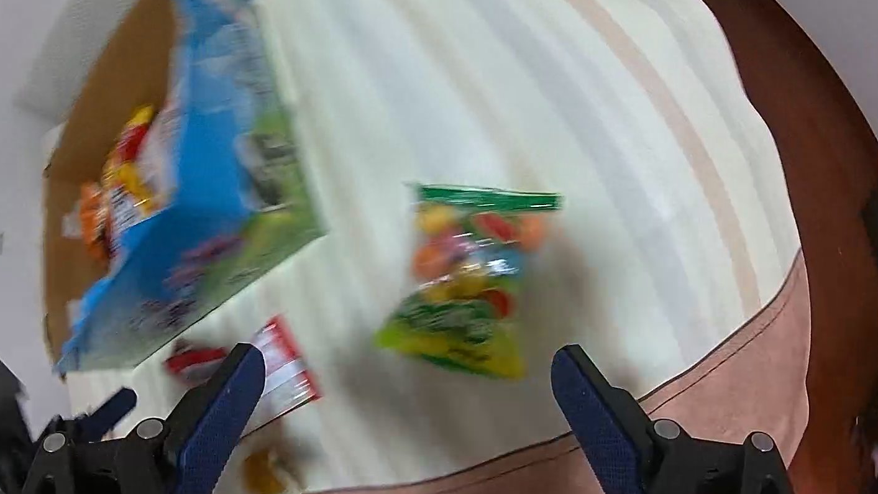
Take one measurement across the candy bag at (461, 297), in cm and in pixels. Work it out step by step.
True size: about 9.4 cm
Opposite edges: (447, 368), (485, 189)
Apparent size = sqrt((485 - 447)^2 + (368 - 189)^2) = 183 px
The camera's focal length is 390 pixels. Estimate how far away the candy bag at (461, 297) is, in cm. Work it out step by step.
Depth = focal length * true size / apparent size = 390 * 9.4 / 183 = 20.0 cm
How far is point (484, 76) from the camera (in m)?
0.20
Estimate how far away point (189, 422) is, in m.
0.07
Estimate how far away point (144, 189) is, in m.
0.30
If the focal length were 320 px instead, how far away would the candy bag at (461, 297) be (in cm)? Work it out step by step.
Depth = focal length * true size / apparent size = 320 * 9.4 / 183 = 16.4 cm
